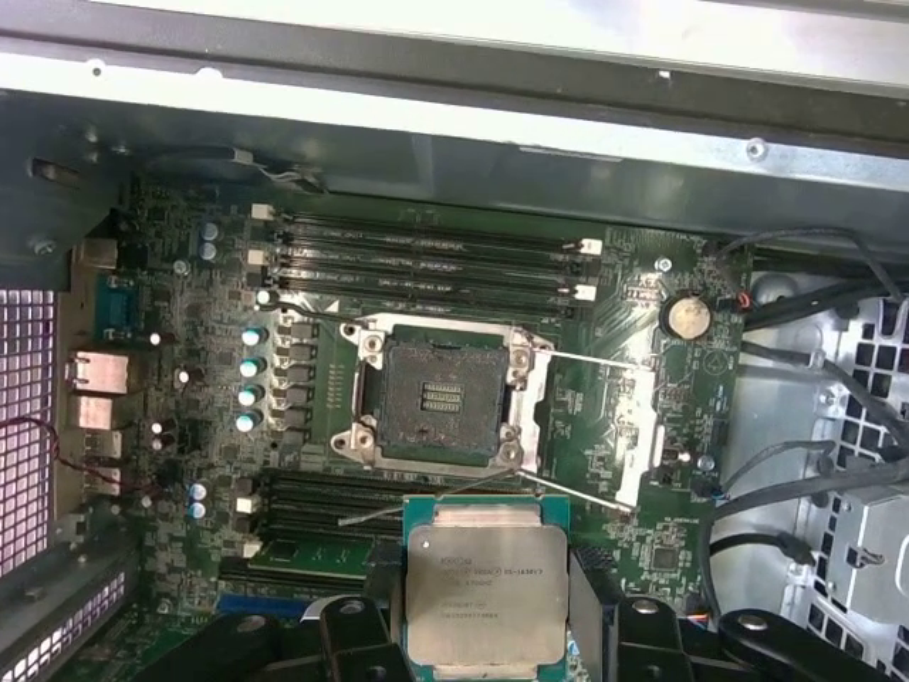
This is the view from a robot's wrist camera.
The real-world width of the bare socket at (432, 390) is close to 8.7 cm.
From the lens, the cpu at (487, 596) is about 15.0 cm away.
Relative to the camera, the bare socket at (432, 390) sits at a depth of 27.2 cm.
